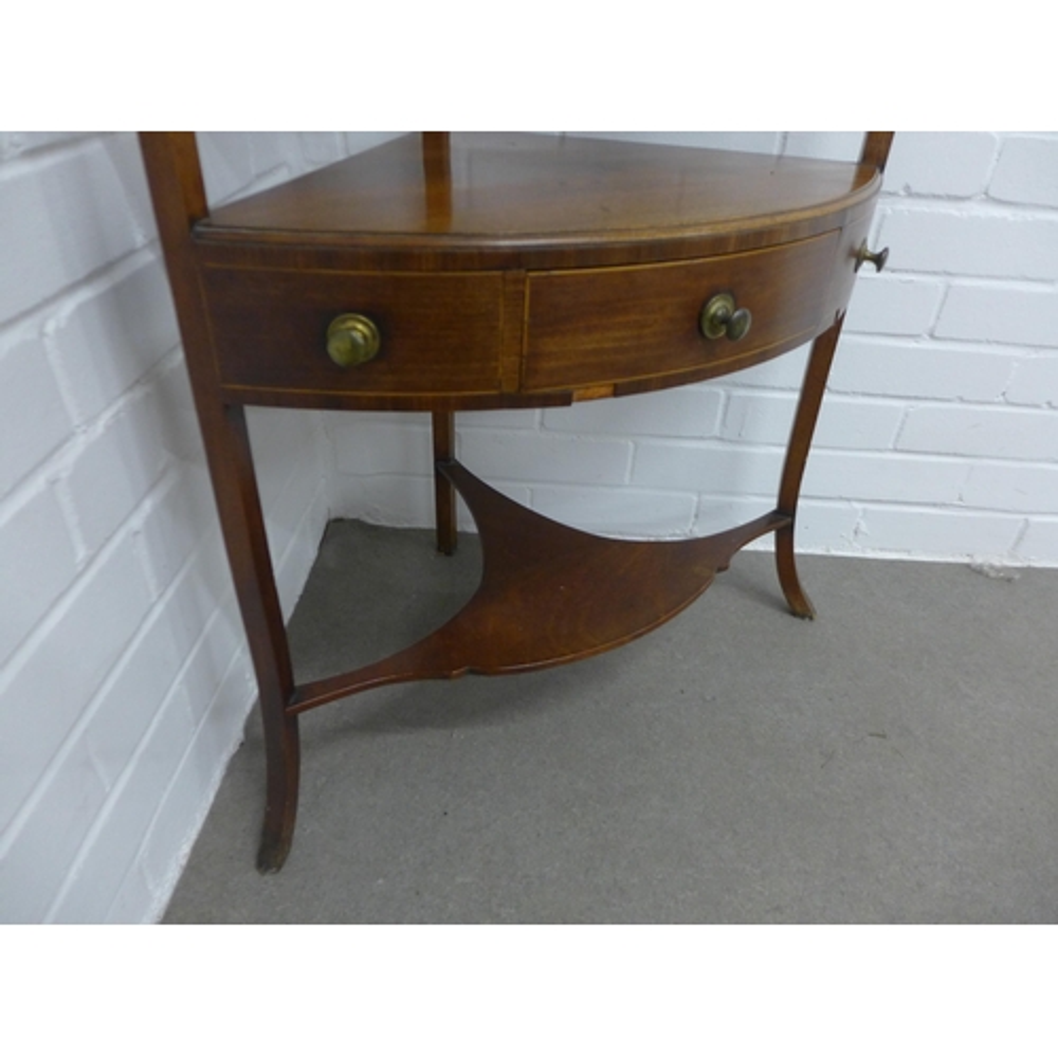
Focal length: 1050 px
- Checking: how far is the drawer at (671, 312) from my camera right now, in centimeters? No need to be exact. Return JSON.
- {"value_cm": 78}
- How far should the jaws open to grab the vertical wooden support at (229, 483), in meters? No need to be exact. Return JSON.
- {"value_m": 0.03}
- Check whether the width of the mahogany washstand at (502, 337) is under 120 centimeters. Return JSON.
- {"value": true}
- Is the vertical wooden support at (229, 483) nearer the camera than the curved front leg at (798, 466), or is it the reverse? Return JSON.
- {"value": "vertical wooden support"}
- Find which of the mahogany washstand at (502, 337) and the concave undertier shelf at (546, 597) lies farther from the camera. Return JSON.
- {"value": "concave undertier shelf"}
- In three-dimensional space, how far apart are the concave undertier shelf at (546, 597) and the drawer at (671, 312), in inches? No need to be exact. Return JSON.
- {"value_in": 16}
